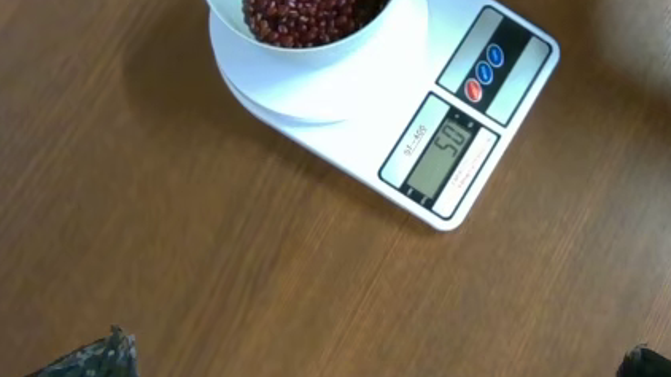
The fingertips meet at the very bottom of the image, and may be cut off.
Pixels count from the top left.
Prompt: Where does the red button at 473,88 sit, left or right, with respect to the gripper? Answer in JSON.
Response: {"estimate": "right"}

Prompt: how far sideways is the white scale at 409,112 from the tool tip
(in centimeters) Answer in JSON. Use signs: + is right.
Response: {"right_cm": 1.7}

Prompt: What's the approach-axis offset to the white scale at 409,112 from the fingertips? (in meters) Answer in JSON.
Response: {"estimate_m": 0.255}

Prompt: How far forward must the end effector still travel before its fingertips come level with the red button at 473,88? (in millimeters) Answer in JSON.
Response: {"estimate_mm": 268}

